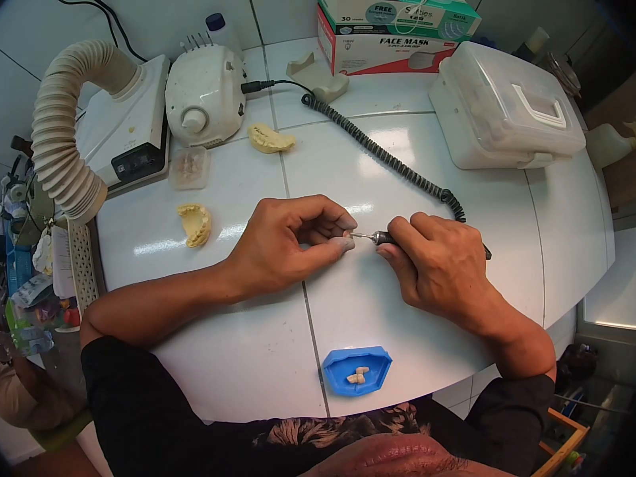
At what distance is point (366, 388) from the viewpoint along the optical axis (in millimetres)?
268

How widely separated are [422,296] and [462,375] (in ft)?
0.63

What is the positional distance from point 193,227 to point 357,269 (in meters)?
0.21

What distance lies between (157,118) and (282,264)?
26.6 cm

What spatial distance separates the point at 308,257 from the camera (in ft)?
0.76

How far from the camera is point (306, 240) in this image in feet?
0.90

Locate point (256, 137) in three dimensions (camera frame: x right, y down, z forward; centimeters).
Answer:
(-7.6, -12.7, 28.1)

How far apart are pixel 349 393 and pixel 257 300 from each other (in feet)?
0.55

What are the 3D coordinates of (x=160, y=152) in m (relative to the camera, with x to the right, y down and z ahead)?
(-0.208, -0.113, 0.262)

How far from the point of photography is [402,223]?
0.23 metres

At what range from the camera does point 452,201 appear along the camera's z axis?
28.3 cm

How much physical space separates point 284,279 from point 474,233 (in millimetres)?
204

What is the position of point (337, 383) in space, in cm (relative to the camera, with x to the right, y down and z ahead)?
(2.7, 18.2, 26.9)

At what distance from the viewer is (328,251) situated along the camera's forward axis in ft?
0.78

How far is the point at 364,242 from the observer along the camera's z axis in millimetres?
287

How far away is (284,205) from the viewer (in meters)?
0.21

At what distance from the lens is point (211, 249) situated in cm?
28.8
